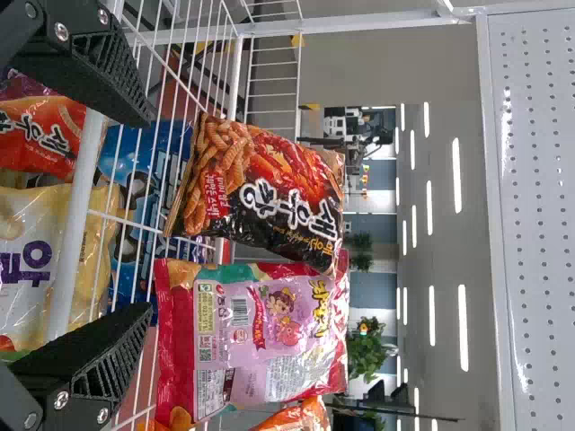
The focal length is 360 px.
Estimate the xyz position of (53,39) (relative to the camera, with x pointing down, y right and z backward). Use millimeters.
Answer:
(-56, -76, -112)

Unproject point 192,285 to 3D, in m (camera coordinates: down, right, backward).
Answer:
(0.071, -0.097, -0.346)

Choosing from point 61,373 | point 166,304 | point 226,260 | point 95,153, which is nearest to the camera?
point 61,373

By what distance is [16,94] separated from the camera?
370 mm

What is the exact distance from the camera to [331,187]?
0.44m

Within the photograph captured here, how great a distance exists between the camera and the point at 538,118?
0.42 meters

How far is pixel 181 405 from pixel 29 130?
0.33 m

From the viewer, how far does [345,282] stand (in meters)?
0.44

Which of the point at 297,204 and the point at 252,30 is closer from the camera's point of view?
the point at 297,204

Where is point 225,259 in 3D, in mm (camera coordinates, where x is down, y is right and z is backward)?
(63, -89, -482)

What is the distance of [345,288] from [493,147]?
0.25 meters

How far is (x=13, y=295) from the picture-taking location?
1.092ft

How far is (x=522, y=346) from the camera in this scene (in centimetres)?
37.6

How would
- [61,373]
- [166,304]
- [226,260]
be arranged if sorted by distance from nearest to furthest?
[61,373] → [166,304] → [226,260]

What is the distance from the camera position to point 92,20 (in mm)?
129

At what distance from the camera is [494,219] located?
40.9 cm

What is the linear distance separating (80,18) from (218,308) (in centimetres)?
27.6

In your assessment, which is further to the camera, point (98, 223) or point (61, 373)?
point (98, 223)

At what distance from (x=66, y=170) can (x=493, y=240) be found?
0.49m

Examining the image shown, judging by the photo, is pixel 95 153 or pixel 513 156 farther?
pixel 513 156

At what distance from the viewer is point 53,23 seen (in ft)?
0.37

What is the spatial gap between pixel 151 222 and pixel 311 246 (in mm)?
204

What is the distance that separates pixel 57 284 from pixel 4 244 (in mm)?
160
